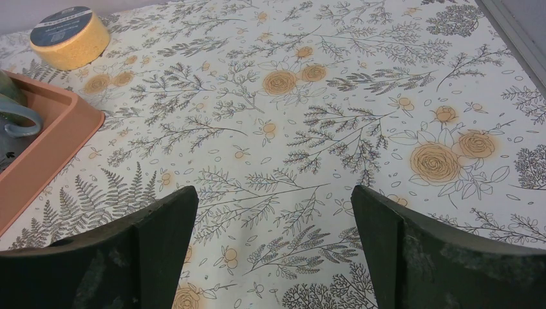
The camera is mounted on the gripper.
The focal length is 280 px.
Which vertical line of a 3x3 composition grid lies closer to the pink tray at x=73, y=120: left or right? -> left
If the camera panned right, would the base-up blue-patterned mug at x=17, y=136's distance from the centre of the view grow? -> yes
